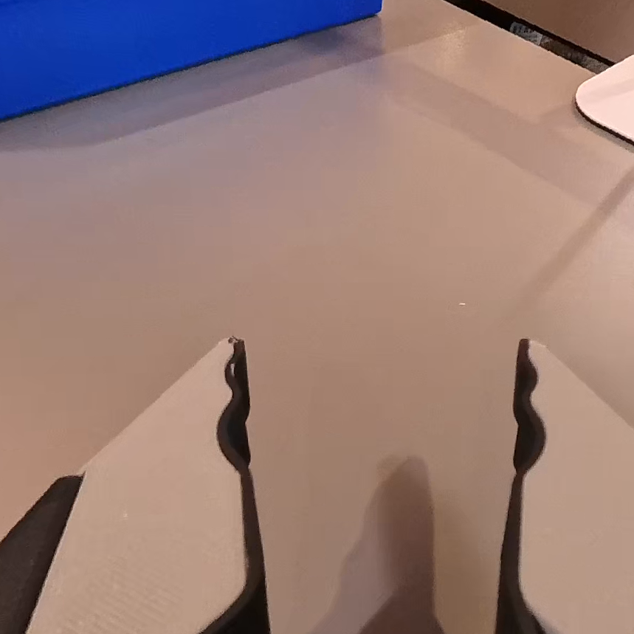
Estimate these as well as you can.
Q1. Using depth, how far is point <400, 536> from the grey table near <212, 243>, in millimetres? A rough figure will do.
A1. Around 155 mm.

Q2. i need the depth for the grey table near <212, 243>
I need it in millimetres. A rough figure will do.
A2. The depth is 272 mm.

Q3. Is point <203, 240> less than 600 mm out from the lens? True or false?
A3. true

